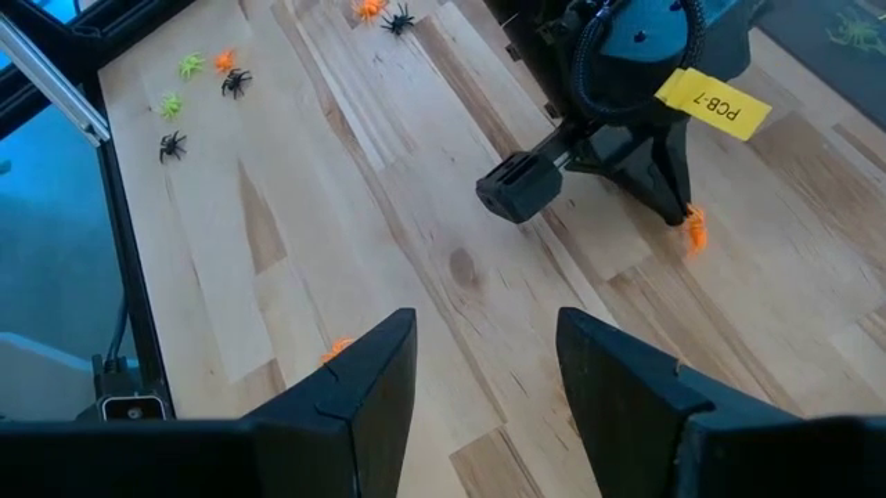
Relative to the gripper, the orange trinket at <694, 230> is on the right.
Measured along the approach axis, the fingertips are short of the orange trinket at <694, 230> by 0.171 meters.
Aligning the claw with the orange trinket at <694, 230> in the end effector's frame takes 0.142 meters to the right and 0.032 meters down.
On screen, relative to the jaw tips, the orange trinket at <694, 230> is higher.
